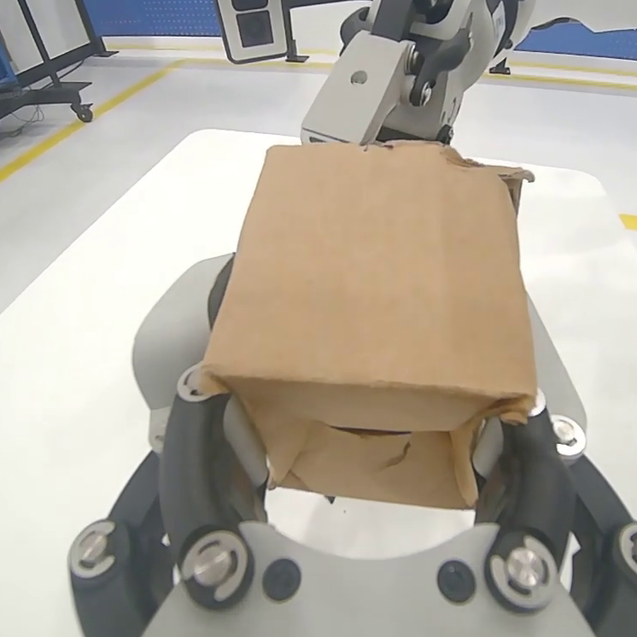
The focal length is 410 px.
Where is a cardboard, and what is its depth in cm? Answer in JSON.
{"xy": [373, 327], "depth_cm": 9.0}
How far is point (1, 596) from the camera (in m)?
0.200
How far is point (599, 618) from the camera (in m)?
0.062
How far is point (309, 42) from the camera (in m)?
2.785
